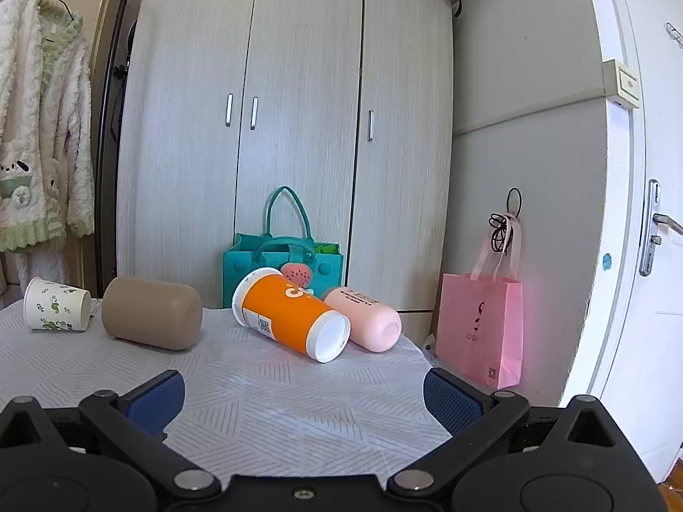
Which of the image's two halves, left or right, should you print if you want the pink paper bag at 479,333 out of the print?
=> left
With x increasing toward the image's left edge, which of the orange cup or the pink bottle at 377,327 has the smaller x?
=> the pink bottle
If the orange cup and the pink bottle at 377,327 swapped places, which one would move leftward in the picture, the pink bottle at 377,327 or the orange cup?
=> the pink bottle
